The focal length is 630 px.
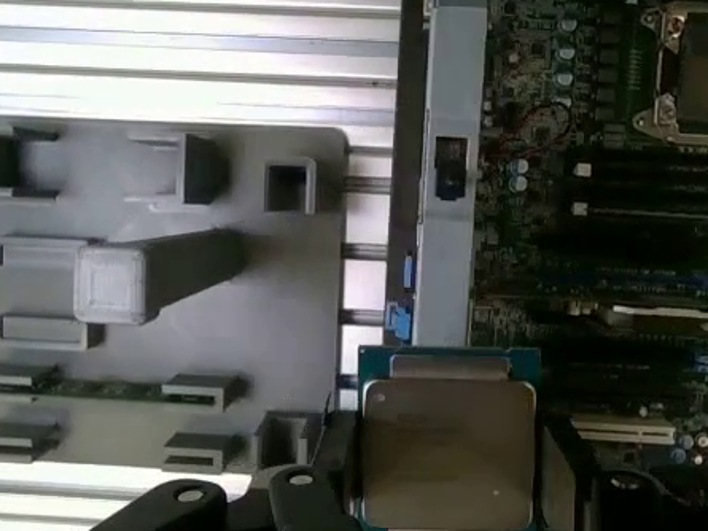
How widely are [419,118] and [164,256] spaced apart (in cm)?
15.9

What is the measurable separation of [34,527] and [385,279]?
27.7 cm

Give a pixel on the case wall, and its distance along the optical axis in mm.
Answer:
(438, 172), 195 mm

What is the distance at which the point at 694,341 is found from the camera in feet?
1.11

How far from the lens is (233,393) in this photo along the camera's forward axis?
37.9 cm

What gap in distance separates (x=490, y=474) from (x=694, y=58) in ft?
0.91

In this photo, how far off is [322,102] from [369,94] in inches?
1.11

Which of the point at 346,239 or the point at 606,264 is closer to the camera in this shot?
the point at 606,264

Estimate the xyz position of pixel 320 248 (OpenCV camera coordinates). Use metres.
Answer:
(-0.019, -0.010, 0.371)

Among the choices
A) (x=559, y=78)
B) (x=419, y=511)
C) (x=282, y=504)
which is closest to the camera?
(x=282, y=504)

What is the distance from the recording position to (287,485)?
4.51 inches

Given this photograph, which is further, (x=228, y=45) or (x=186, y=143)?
(x=228, y=45)

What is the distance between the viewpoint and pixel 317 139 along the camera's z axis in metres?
0.36

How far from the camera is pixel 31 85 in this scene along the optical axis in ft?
1.26

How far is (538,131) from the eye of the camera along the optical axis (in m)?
0.33

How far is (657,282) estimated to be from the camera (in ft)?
1.10

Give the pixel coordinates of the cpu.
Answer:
[451, 452]

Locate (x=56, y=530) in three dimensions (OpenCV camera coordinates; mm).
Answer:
(-188, 168, 415)

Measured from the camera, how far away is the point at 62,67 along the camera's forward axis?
381mm
